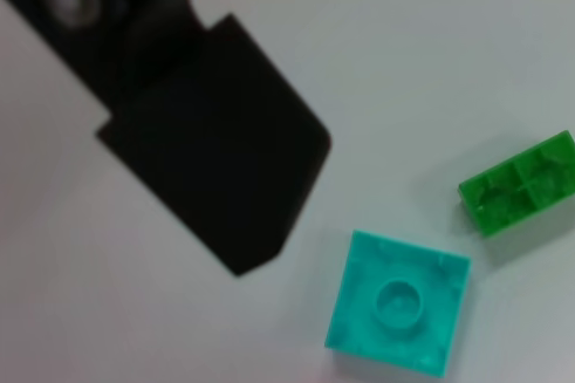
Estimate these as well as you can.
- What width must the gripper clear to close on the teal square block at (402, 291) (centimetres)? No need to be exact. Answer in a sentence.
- For the teal square block at (402, 291), the width is 3 centimetres.
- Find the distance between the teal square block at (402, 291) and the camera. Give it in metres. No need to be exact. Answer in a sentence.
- In this image, the depth of the teal square block at (402, 291) is roughly 0.19 metres.
